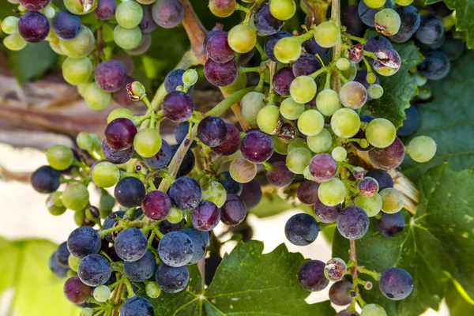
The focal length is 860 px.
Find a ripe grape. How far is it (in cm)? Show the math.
Location: (301, 229)
Edge pixels: (284, 231), (318, 227)
Apparent size = sqrt((318 - 284)**2 + (231 - 227)**2) = 34 px
Physical size ~ 1.4 cm
Depth = focal length * physical size / apparent size = 860 * 1.4 / 34 = 35.4 cm
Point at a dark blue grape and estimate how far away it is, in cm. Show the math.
Location: (130, 244)
Edge pixels: (126, 260), (135, 228)
Apparent size = sqrt((135 - 126)**2 + (260 - 228)**2) = 33 px
Physical size ~ 1.2 cm
Depth = focal length * physical size / apparent size = 860 * 1.2 / 33 = 31.3 cm
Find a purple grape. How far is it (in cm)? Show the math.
Location: (175, 249)
Edge pixels: (162, 238), (189, 261)
Apparent size = sqrt((189 - 162)**2 + (261 - 238)**2) = 35 px
Physical size ~ 1.4 cm
Depth = focal length * physical size / apparent size = 860 * 1.4 / 35 = 34.4 cm
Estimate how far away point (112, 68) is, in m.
0.386
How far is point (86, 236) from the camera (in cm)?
33.2
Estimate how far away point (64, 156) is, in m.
0.415
